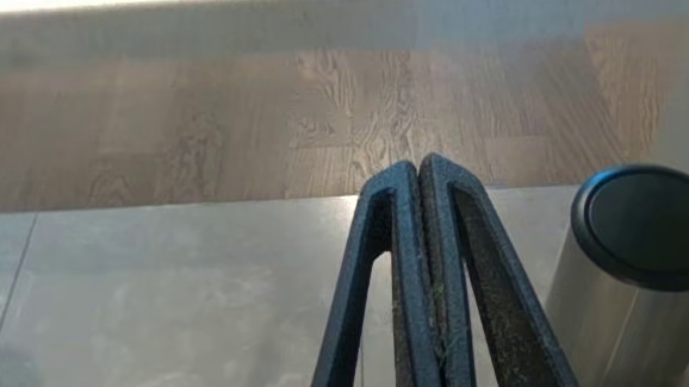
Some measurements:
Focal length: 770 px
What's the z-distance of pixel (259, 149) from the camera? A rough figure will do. ~1.5m.
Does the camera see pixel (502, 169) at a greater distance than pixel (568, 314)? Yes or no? Yes.
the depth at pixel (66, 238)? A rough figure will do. ~1.3m.
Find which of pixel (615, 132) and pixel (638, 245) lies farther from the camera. Pixel (615, 132).
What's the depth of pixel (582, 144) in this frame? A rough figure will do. ~1.4m.
